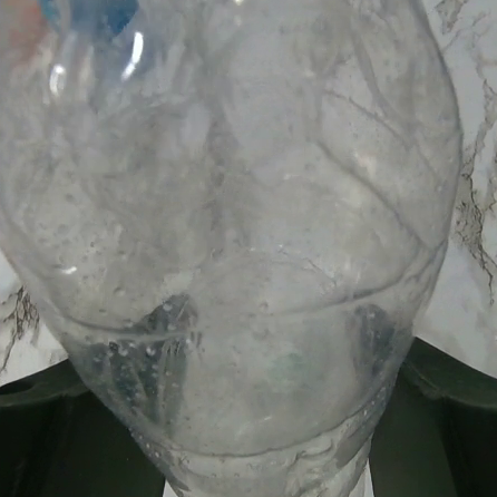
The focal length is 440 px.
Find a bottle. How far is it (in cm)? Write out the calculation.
Location: (215, 162)
Endpoints: (1, 246), (446, 246)
Span in the image = 446 − 1 = 445 px
Real span ≈ 33.3 cm
Distance = focal length × real span / span in the image = 440 × 33.3 / 445 = 32.9 cm
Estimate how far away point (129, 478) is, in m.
0.091
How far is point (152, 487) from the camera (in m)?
0.109
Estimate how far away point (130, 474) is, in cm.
9.2
